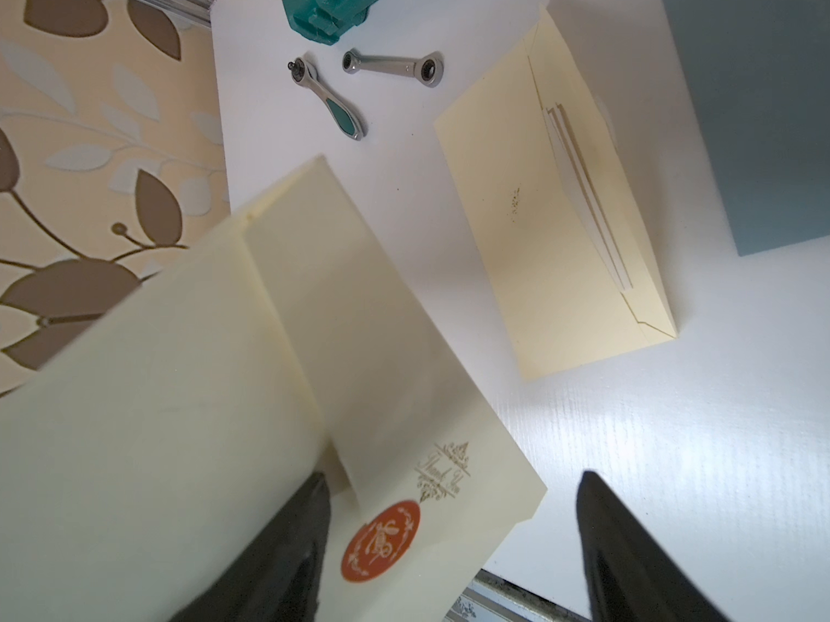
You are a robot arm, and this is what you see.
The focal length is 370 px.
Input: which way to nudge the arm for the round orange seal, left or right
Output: Left.
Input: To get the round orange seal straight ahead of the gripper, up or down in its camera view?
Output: Down.
